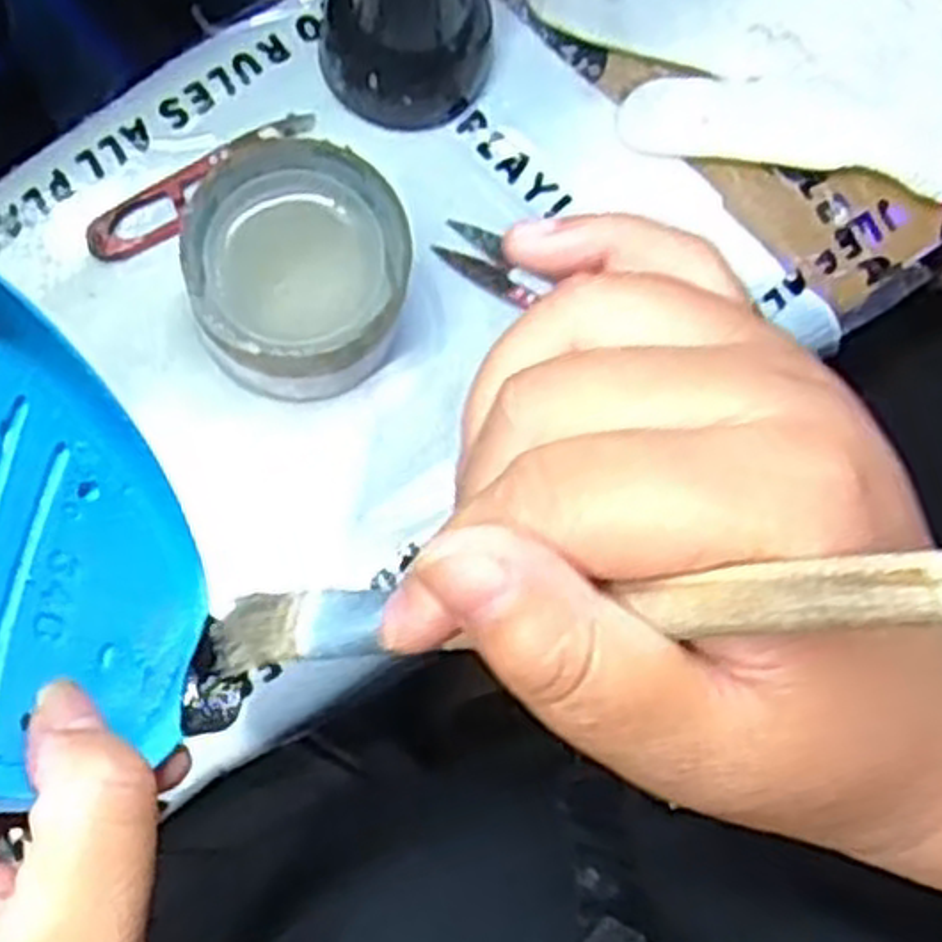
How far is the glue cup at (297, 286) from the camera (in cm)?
44.5
